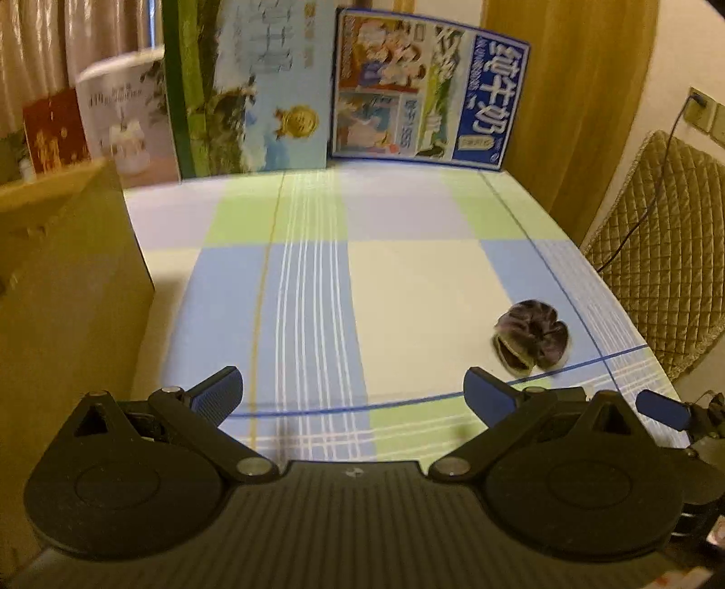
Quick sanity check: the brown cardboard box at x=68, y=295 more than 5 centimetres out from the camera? Yes
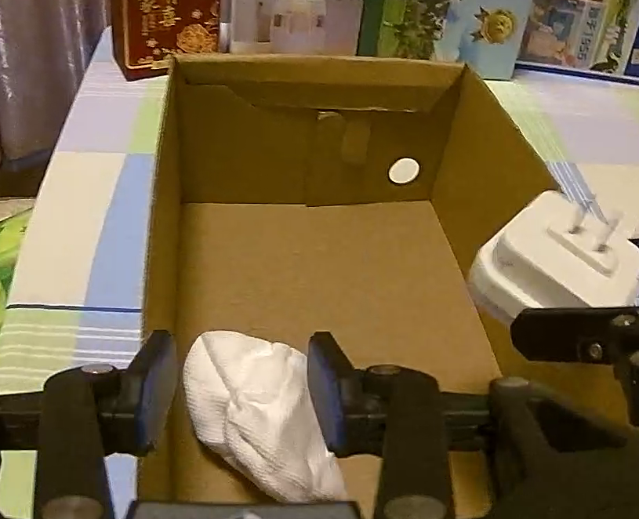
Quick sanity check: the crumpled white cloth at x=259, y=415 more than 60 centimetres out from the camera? No
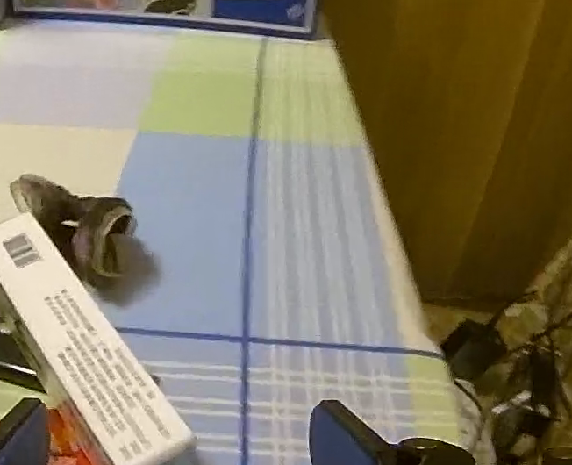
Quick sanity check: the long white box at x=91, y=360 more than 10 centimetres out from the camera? Yes
